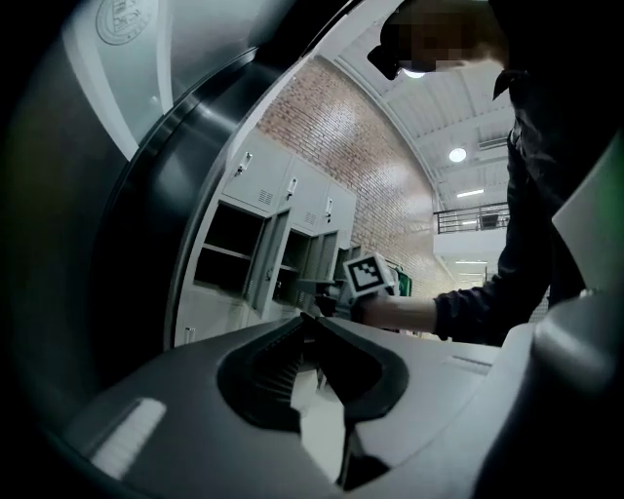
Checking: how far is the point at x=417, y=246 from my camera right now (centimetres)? approximately 296.1 centimetres
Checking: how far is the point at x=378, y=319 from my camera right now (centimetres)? approximately 23.1 centimetres
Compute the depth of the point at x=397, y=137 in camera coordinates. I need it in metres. approximately 2.745 metres
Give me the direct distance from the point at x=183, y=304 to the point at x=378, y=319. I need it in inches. approximately 29.0 inches
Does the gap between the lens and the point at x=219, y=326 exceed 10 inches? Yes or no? yes
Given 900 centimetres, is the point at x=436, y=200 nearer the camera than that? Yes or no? yes
